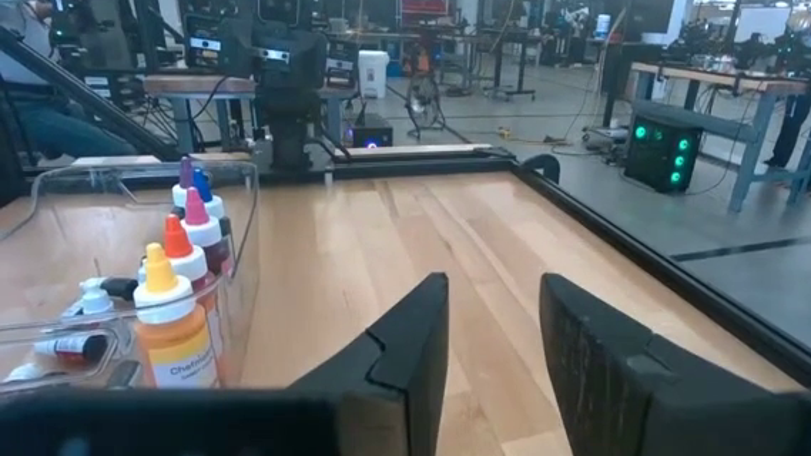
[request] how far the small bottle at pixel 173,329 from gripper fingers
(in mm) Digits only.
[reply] 211
